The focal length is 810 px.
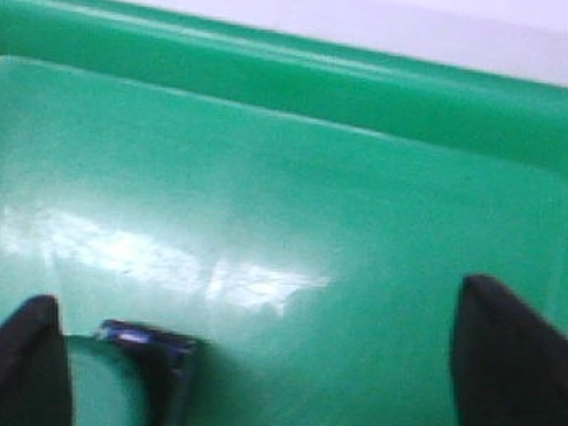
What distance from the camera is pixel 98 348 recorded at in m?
0.203

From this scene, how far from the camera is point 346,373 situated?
270 mm

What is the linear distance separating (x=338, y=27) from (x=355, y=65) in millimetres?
36

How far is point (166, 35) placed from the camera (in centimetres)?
26.0

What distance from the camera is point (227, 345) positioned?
0.899 feet

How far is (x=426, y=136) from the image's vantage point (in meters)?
0.272

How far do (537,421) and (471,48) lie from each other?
0.207 meters

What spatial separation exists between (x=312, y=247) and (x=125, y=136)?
77mm

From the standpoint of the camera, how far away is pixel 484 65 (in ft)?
0.905

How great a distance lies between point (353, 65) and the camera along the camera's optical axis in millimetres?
253

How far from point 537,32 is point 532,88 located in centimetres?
3.8

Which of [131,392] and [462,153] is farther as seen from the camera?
[462,153]

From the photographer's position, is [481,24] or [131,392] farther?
[481,24]

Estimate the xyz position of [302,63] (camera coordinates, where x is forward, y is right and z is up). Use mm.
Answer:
(255, 6, 47)

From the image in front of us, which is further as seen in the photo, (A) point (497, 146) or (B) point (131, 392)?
(A) point (497, 146)

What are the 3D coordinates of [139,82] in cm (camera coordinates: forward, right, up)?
(28.6, -5.1, 4.6)

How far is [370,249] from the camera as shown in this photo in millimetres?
274

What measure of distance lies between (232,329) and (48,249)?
70 mm

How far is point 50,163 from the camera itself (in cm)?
28.6

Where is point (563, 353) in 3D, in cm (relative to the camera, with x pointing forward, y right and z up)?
(9.4, 3.1, -1.5)

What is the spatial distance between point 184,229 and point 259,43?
0.227ft
